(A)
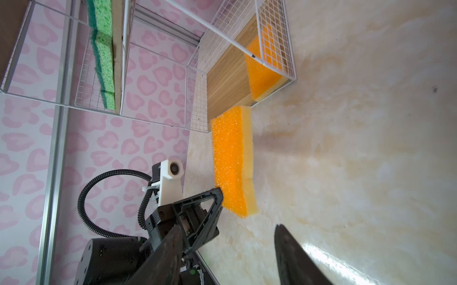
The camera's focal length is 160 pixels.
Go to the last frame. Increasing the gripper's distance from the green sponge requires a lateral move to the right.
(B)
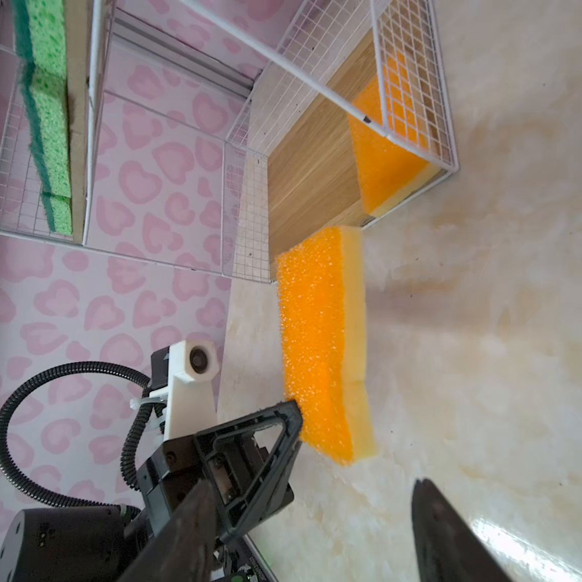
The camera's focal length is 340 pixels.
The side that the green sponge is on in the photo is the left.
